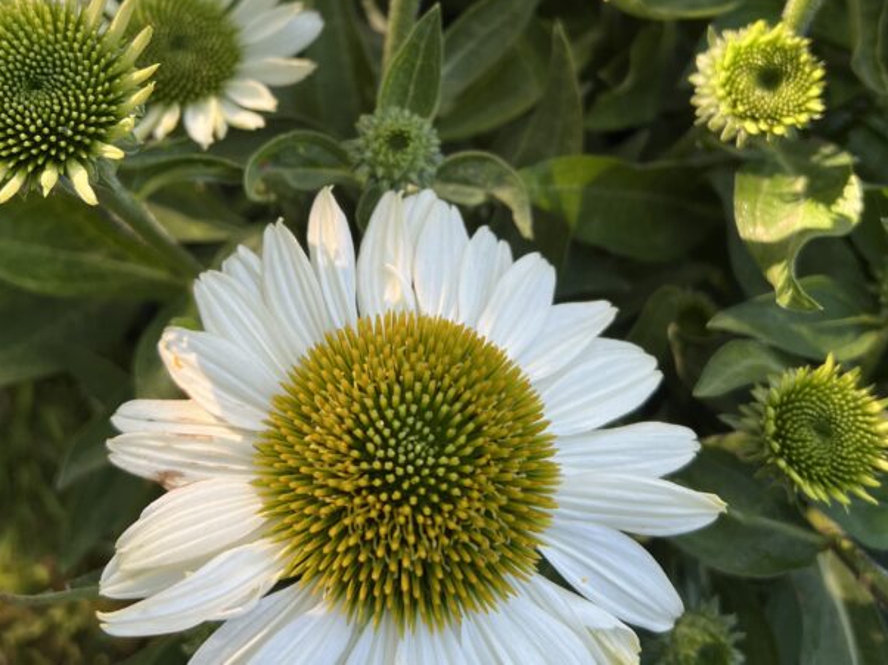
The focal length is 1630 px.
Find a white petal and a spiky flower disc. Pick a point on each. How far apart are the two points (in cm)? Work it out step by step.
White petal: pixel (202, 594), depth ~ 23.4 cm
Spiky flower disc: pixel (407, 471), depth ~ 23.9 cm
Gap across the image ~ 3.4 cm
Depth gap = 23.9 - 23.4 = 0.5 cm
Distance = sqrt(gap across the image**2 + depth gap**2) = sqrt(3.4**2 + 0.5**2) = 3.4 cm
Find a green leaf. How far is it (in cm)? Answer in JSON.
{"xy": [624, 204], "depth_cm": 30.6}
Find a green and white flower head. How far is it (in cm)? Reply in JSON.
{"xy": [397, 460], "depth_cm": 24.0}
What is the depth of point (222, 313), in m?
0.25
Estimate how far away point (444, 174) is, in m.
0.28
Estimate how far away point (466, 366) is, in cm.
25.1
